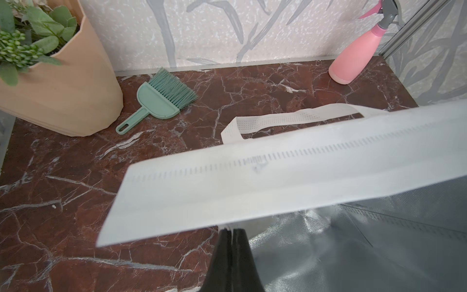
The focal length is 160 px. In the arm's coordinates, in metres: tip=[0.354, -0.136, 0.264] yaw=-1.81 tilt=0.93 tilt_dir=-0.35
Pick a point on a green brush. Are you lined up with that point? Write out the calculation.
Green brush: pixel (162, 101)
Spot straight below the gripper: (215, 232)
Offset right in the picture ≈ -0.144 m
Offset up in the picture ≈ 0.278 m
Picture right, in the arm's axes = (cos(yaw), sin(yaw)) = (cos(-1.81), sin(-1.81)) = (-0.237, -0.972)
Picture up, in the arm's axes = (-sin(yaw), cos(yaw)) = (0.972, -0.237)
Move = offset right · picture right + offset up · picture up = -0.144 · (-0.237, -0.972) + 0.278 · (0.972, -0.237) = (0.304, 0.074) m
Goal = tip + move = (0.354, -0.136) + (0.304, 0.074) = (0.658, -0.062) m
Distance to move = √(0.304² + 0.074²) = 0.313 m
Lined up (within 0.02 m)? 0.313 ≥ 0.02, so no
